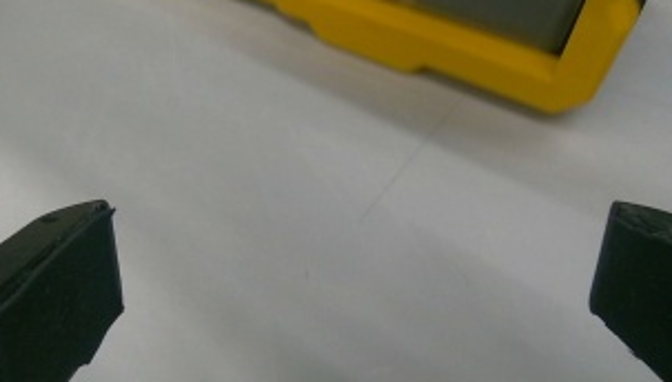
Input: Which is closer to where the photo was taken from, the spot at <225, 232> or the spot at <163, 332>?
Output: the spot at <163, 332>
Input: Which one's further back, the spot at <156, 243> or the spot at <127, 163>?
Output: the spot at <127, 163>
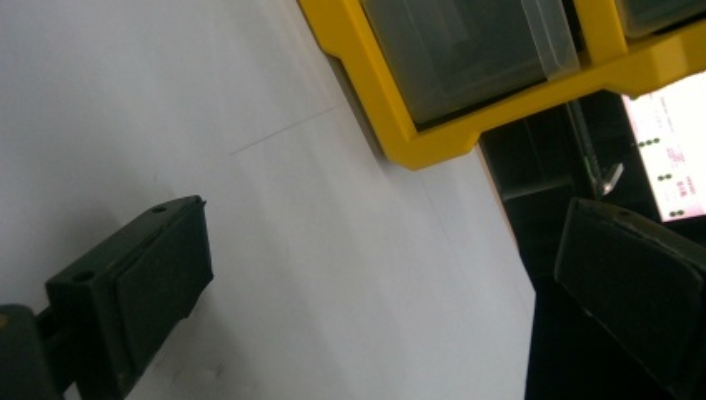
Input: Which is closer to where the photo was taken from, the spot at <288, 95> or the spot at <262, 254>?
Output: the spot at <262, 254>
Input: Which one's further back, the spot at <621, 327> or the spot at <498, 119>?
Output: the spot at <498, 119>
